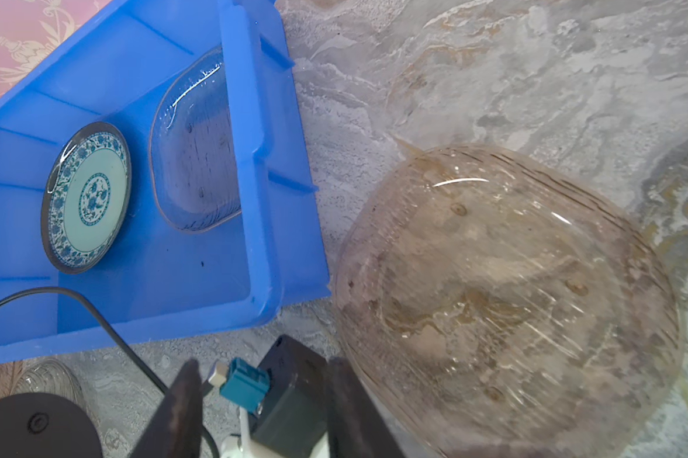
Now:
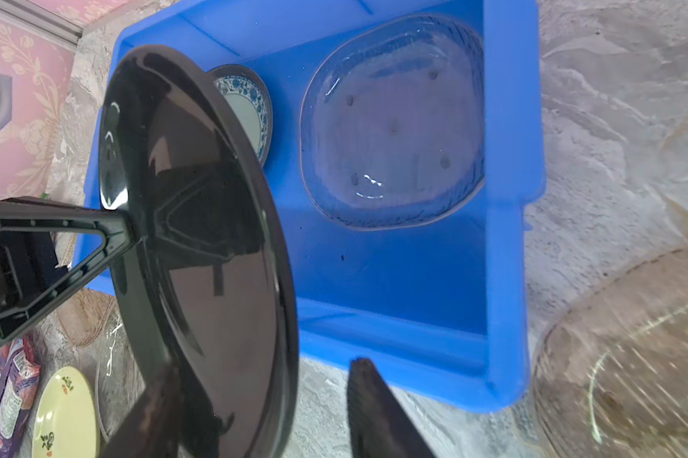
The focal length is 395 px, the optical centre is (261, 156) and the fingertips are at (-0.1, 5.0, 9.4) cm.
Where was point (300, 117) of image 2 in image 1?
[150, 152]
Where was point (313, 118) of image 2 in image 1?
[161, 151]
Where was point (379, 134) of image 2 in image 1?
[213, 150]
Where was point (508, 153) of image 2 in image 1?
[245, 123]
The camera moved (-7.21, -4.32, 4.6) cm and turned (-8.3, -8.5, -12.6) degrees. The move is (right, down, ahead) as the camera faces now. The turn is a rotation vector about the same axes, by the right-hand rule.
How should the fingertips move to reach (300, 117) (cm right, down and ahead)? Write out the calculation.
In image 1: (150, 152)
Lens distortion: small
Corrected for the turn = (150, 152) rotated by (8.3, 8.5, 12.6) degrees = (219, 78)
Parallax in x = 219 - 300 = -81 px
Pixels from centre = 219 - 261 = -42 px
Depth = (focal length × move right - pixels from centre × move ahead) / parallax = (395 × (-7.21) - (-42) × 4.6) / (-81) = (-2847.95 - (-193.2)) / (-81) = -2654.75 / (-81) = 32.8 cm
Right of the camera = (x - centre x) × depth / focal length = (300 - 261) × 32.8 / 395 = 3.2 cm
Down from the camera = (y - centre y) × depth / focal length = (117 - 156) × 32.8 / 395 = -3.2 cm
From the fingertips = (right, down, depth) - fingertips = (3.2, -3.2, 32.8) - (-0.1, 5.0, 9.4) = (3.3, -8.2, 23.4) cm
Between the fingers? no
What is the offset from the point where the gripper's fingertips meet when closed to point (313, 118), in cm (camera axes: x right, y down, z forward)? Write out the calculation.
In image 1: (161, 151)
Lens distortion: small
Corrected for the turn = (161, 151) rotated by (8.3, 8.5, 12.6) degrees = (230, 79)
Parallax in x = 230 - 313 = -83 px
Pixels from centre = 230 - 261 = -31 px
Depth = (focal length × move right - pixels from centre × move ahead) / parallax = (395 × (-7.21) - (-31) × 4.6) / (-83) = (-2847.95 - (-142.6)) / (-83) = -2705.35 / (-83) = 32.6 cm
Right of the camera ≈ 4.3 cm
Down from the camera ≈ -2.9 cm
From the fingertips = (right, down, depth) - fingertips = (4.3, -2.9, 32.6) - (-0.1, 5.0, 9.4) = (4.4, -7.9, 23.2) cm
Between the fingers? no
